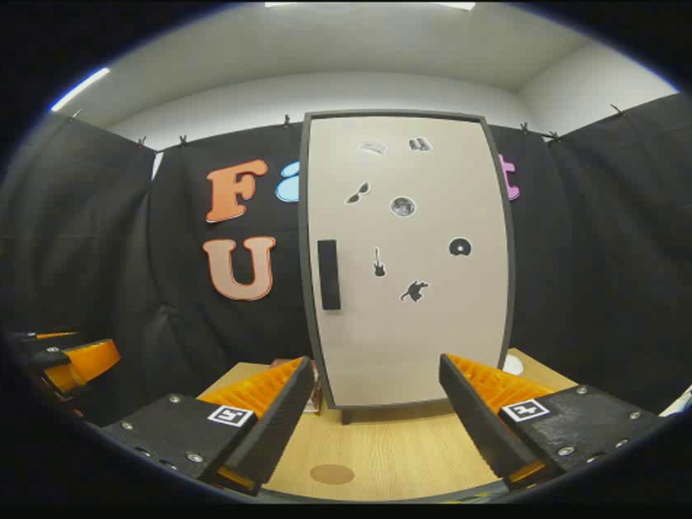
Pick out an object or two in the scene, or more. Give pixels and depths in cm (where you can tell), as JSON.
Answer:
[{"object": "desk", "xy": [385, 451], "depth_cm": 48.5}, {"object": "round coaster", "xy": [332, 475]}]

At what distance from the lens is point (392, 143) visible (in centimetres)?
52.6

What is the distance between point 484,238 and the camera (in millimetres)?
511

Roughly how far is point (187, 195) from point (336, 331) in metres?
1.18

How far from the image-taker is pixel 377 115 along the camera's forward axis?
531 mm

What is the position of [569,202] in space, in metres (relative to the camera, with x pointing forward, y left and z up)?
(1.035, -1.166, 0.379)

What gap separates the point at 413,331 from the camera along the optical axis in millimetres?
531

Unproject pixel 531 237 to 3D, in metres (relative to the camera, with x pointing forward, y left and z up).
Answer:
(1.066, -0.879, 0.140)

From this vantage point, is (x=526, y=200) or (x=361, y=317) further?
(x=526, y=200)

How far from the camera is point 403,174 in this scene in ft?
1.72

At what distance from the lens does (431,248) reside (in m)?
0.52

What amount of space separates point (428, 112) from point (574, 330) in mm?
1393

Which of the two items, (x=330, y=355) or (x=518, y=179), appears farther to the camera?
(x=518, y=179)

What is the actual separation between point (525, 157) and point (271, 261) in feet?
4.62

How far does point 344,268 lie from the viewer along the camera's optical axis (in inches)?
20.93

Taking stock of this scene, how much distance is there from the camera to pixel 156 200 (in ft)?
3.68

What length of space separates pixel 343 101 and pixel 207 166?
0.88 metres

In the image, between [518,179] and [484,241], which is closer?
[484,241]
